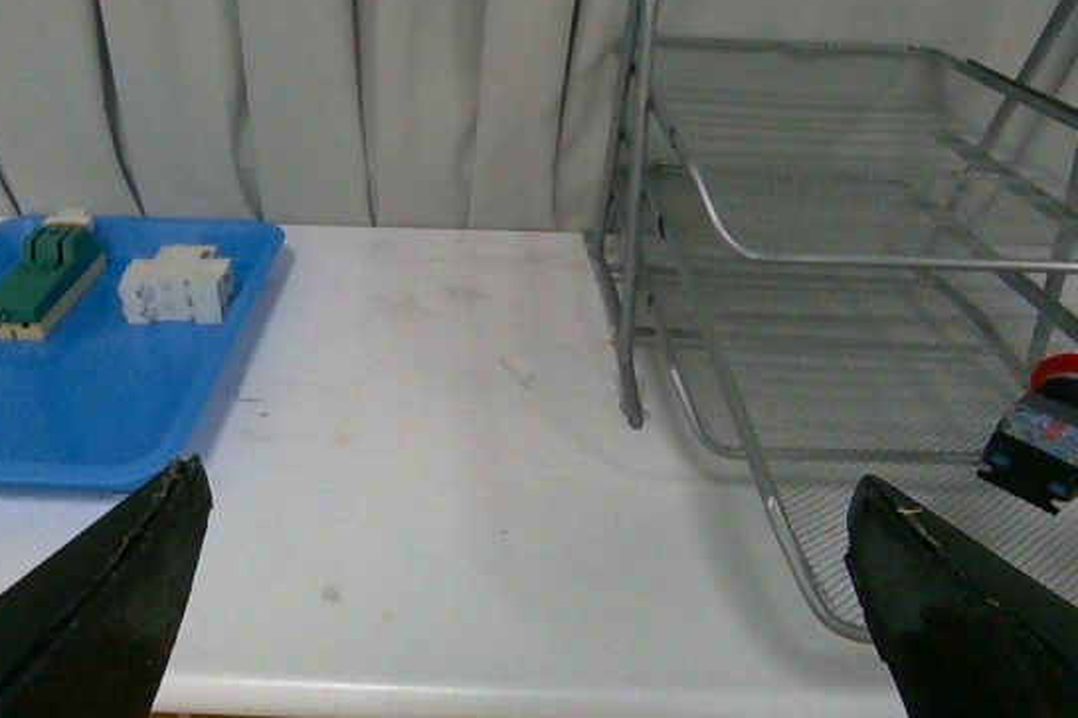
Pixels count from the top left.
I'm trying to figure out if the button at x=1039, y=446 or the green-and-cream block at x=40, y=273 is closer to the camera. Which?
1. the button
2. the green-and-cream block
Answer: 1. the button
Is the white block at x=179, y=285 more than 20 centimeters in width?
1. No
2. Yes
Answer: 1. No
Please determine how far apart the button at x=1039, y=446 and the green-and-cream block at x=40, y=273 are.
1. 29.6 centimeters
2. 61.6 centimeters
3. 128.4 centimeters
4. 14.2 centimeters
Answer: 2. 61.6 centimeters
